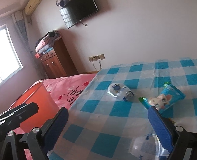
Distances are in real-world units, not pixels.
direct distance the spot at (94,85)–the spot at (121,110): 20.3 cm
viewer distance to the spot at (121,110): 27.2 cm
less depth (the spot at (94,85) vs the spot at (116,9)): The spot at (94,85)
the spot at (75,83) or the spot at (88,90) nearer camera: The spot at (88,90)
